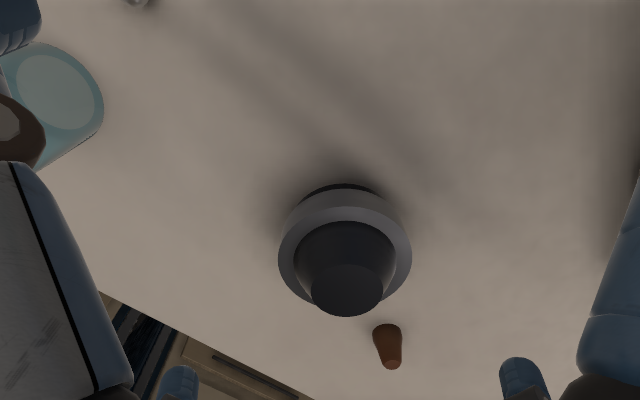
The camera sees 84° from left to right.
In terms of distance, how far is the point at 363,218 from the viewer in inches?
10.18

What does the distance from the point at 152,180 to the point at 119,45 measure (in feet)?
0.340

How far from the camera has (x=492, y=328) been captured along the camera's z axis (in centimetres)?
38.3

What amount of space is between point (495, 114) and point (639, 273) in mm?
240

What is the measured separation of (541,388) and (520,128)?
0.178 meters

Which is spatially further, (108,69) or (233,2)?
(108,69)

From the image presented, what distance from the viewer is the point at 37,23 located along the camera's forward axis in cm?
10.8

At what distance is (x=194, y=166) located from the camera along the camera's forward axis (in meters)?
0.287

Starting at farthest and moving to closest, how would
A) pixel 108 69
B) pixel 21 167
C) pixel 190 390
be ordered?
pixel 108 69
pixel 190 390
pixel 21 167

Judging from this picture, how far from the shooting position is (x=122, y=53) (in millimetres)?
243

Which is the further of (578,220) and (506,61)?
(578,220)

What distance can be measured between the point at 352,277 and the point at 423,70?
0.152m

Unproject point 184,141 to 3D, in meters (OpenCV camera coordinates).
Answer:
(-0.105, -0.046, 0.276)

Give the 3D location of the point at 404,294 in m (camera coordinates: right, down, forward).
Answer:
(0.085, 0.096, 0.359)

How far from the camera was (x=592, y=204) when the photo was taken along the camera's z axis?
30.2cm

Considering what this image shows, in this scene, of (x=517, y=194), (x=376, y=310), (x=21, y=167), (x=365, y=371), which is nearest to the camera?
(x=21, y=167)

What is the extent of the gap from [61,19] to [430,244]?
0.328 m

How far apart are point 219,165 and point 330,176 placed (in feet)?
0.296

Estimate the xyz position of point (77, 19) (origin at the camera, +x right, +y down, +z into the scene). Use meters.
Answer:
(-0.159, -0.119, 0.233)

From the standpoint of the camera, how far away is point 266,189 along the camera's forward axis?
0.976ft

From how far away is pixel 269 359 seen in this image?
1.361 feet

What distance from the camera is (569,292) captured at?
35.5 centimetres

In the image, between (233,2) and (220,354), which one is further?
(220,354)
